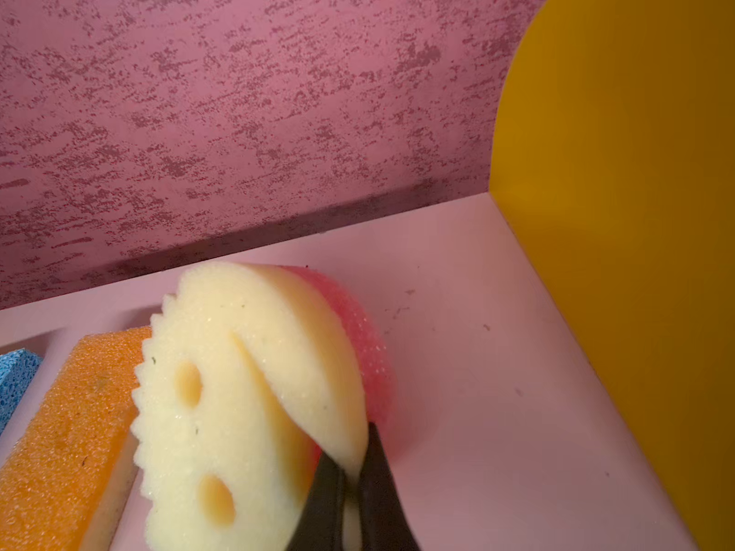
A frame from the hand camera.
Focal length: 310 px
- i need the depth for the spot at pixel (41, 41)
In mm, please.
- 240 mm
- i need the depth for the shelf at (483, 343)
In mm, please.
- 167 mm
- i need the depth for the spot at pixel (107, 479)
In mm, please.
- 141 mm
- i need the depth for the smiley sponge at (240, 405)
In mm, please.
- 86 mm
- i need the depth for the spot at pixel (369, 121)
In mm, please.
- 330 mm
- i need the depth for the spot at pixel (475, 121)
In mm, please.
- 348 mm
